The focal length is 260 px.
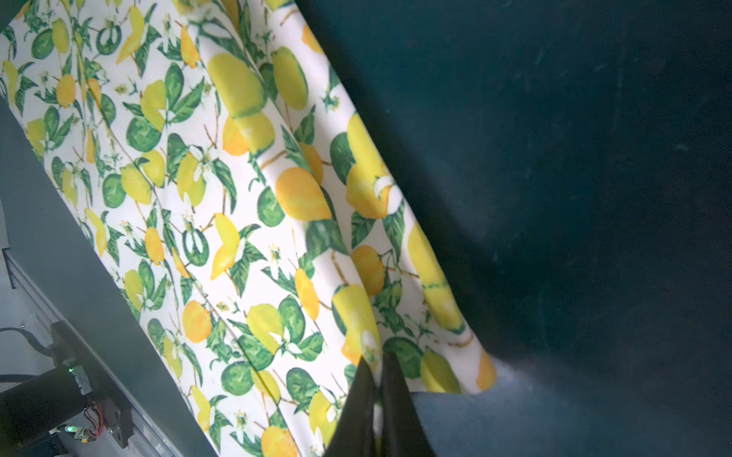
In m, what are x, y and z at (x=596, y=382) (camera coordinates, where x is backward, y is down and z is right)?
(-0.087, 0.051, 0.075)

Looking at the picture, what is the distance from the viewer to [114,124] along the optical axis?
0.16 m

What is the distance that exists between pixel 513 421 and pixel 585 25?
131mm

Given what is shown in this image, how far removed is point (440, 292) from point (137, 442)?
44.8 cm

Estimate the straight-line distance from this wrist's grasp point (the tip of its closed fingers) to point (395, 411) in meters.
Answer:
0.03

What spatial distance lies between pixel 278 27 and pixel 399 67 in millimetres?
53

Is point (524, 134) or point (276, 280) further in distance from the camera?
point (276, 280)

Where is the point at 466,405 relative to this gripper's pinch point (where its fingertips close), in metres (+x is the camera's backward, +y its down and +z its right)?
(-0.016, 0.023, 0.040)

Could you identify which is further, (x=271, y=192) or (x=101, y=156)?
(x=101, y=156)

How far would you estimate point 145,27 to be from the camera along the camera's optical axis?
13.9cm

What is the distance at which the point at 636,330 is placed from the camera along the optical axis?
80mm

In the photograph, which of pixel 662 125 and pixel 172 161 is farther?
pixel 172 161

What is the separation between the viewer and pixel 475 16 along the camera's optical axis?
8.5 cm

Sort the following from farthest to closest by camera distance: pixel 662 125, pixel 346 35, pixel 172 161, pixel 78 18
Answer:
pixel 78 18, pixel 172 161, pixel 346 35, pixel 662 125

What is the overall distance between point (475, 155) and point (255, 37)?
10.3 centimetres

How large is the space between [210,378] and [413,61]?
194 mm

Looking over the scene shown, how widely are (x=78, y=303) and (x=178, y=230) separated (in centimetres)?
33.2

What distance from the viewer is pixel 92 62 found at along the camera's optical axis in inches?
6.48

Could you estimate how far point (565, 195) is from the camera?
82 millimetres

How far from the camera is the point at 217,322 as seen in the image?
5.75 inches

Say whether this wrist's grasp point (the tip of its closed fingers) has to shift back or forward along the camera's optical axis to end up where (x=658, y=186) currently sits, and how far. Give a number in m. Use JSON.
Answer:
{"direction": "back", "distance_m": 0.022}

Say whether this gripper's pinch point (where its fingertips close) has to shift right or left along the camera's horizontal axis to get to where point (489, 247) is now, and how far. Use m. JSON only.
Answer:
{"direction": "right", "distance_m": 0.043}

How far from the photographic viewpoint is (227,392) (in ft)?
0.49

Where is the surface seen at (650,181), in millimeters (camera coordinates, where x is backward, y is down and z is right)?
(-73, -11, 78)

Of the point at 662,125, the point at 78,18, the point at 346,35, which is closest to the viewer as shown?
the point at 662,125

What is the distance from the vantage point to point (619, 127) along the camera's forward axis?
0.07 m

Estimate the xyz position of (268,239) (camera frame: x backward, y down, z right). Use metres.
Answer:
(-0.118, 0.008, -0.049)
